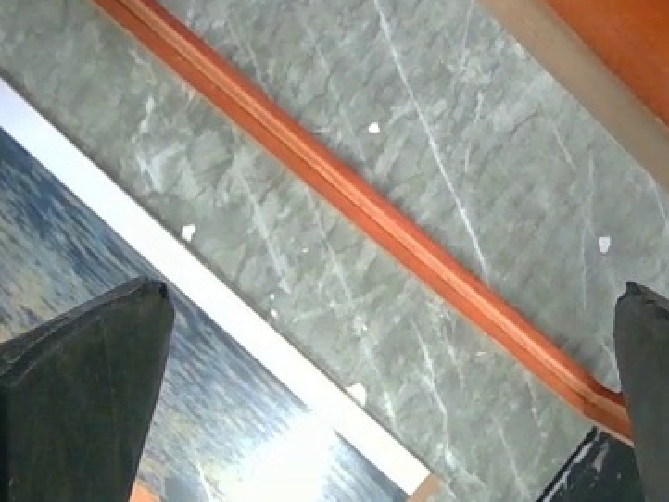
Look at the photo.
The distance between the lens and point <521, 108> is 45.5 centimeters.
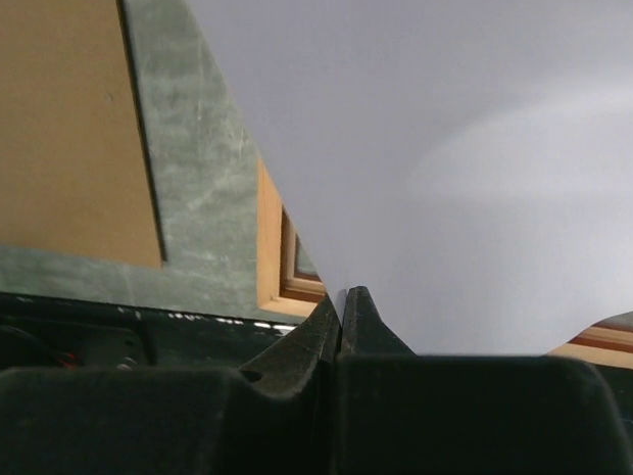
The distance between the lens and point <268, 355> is 8.8 centimeters.
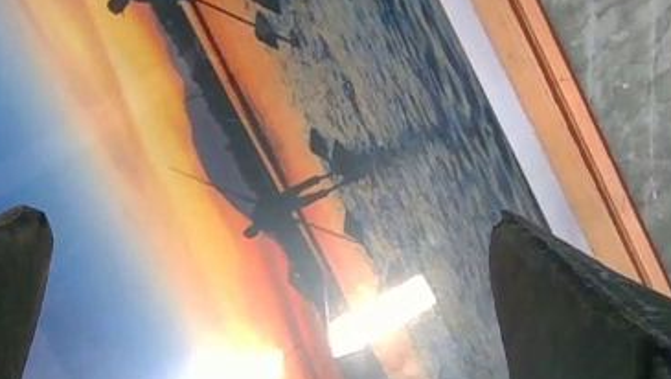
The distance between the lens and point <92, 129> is 34.9 centimeters.
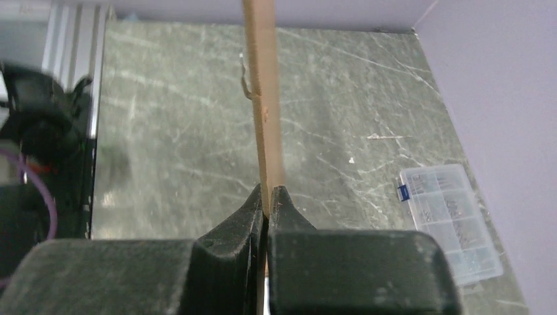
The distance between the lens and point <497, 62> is 53.4 centimeters.
